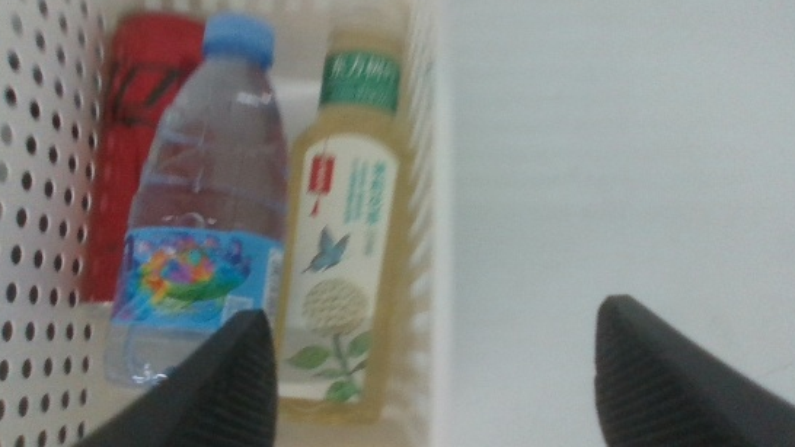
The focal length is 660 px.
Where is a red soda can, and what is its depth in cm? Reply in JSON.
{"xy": [137, 127], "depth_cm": 32.1}
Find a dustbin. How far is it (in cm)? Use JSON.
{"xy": [13, 214], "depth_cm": 26.6}
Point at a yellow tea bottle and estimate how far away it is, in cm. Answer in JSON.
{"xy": [350, 214], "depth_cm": 30.3}
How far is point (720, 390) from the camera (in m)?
0.084
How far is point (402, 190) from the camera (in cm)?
32.8
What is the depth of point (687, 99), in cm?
40.1
